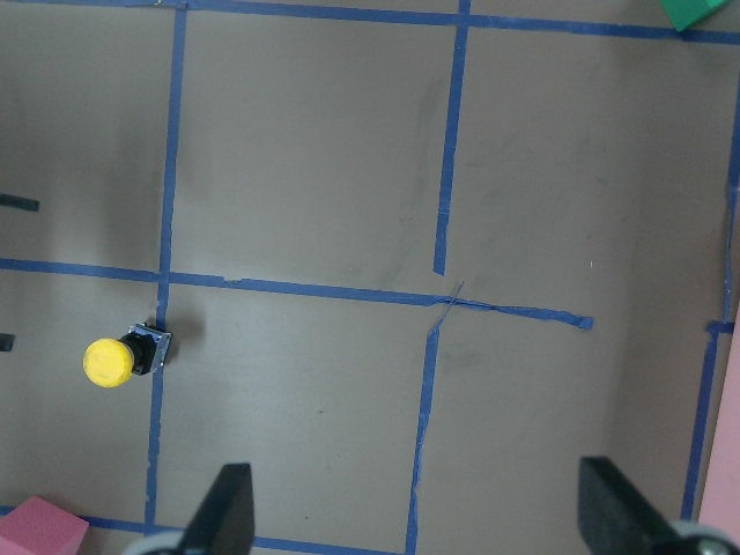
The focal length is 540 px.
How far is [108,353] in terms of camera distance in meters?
0.408

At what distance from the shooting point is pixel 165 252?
47.9cm

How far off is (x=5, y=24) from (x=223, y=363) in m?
0.357

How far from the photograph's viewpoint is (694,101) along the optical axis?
444 mm

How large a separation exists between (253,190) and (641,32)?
0.351 meters

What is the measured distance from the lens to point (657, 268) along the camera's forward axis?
456 millimetres

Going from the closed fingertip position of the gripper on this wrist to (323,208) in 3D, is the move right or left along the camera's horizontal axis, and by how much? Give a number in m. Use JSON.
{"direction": "left", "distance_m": 0.054}

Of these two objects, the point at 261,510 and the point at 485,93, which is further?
the point at 261,510

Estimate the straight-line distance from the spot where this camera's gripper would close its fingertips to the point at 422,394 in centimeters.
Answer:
31.9

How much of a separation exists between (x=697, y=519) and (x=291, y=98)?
51.1cm

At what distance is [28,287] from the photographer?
0.489 metres

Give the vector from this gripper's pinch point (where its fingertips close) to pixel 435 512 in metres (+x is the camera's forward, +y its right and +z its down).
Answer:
(0.320, 0.045, 0.152)

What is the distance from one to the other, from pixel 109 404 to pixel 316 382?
193 millimetres

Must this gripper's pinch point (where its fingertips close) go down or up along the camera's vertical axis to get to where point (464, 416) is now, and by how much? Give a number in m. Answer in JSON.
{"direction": "down", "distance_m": 0.064}

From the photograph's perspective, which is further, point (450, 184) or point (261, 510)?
point (261, 510)

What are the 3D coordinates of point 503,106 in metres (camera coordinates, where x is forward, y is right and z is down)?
(0.453, 0.111, -0.146)

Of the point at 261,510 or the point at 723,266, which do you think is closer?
the point at 723,266

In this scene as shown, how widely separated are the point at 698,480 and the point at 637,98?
333 mm

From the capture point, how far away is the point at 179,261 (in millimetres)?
479

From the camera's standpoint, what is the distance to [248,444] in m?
0.487

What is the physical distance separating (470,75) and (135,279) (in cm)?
34.2

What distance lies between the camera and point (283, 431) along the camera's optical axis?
0.484 m

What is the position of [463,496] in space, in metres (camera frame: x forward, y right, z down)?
(0.479, 0.082, 0.194)

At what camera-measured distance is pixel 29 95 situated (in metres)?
0.475

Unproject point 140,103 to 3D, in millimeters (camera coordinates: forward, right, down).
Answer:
(470, -203, -154)
